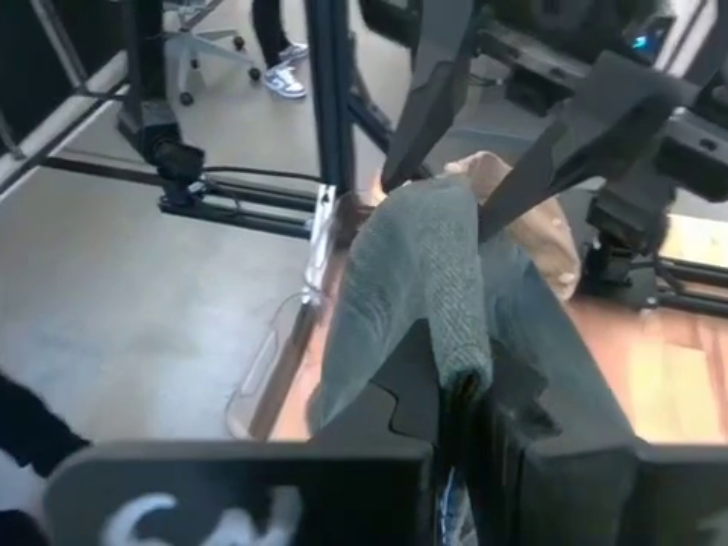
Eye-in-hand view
The hat at (457, 352) appears at a camera distance of 82 millimetres.
In this image, the depth of the point at (70, 208) is roughly 2085 millimetres.
Looking through the camera, the point at (725, 487) is about 33 millimetres away.
From the lens, the point at (219, 507) is about 36 millimetres away.
The scene depth at the point at (342, 244) is 675 millimetres.
